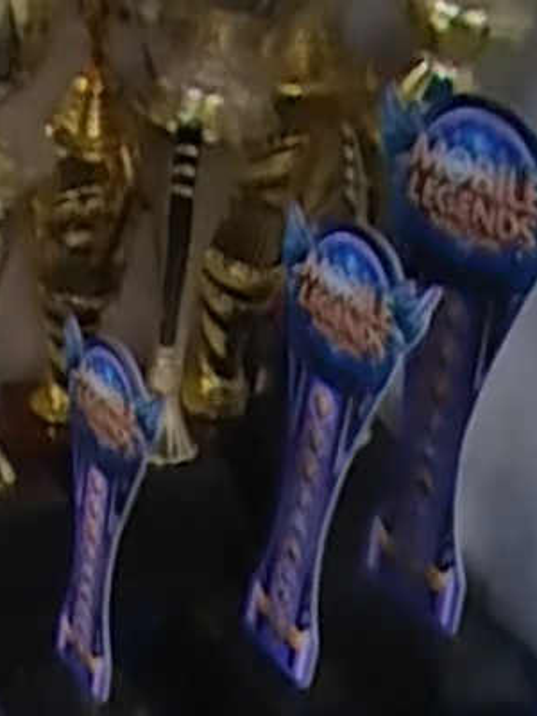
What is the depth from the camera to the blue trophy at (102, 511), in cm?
56.4
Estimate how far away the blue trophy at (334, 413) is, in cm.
57.5
